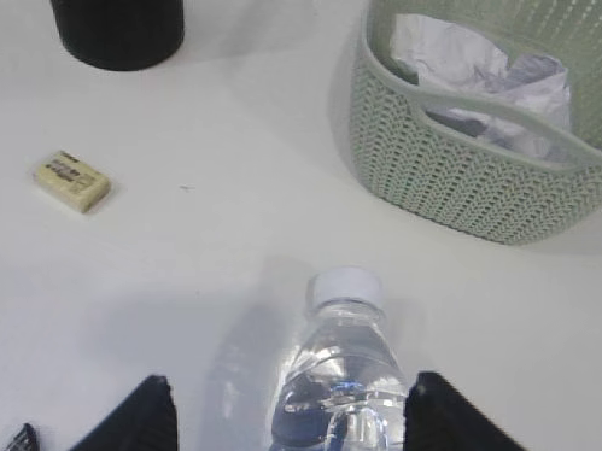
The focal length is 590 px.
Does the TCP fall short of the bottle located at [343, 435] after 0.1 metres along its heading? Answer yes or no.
no

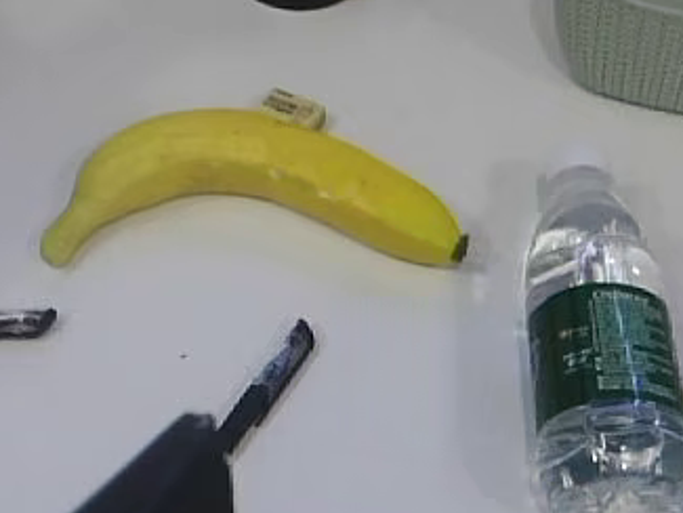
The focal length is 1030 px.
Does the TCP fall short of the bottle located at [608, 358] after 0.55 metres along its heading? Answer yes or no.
no

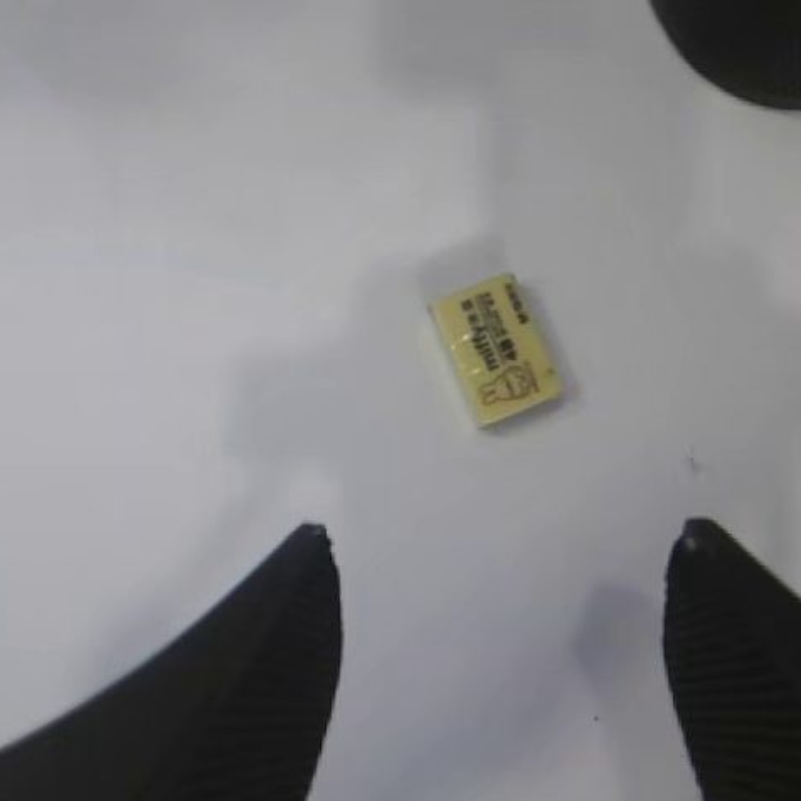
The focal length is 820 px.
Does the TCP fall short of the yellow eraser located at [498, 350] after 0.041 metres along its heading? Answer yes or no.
yes

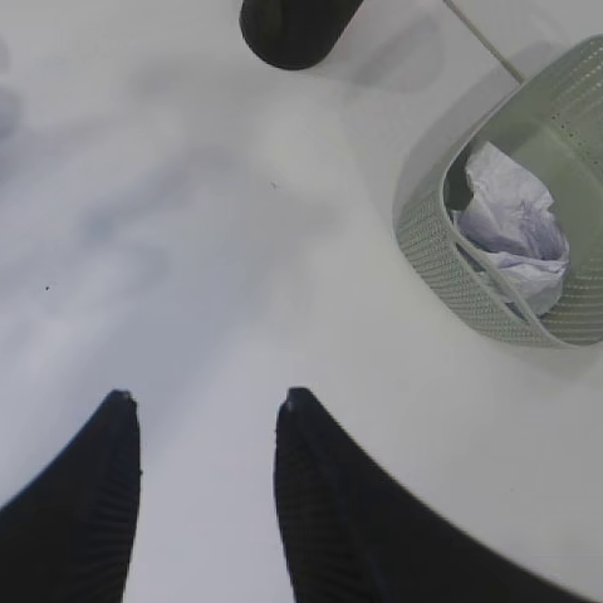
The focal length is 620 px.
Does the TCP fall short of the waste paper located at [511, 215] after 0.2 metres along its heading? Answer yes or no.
yes

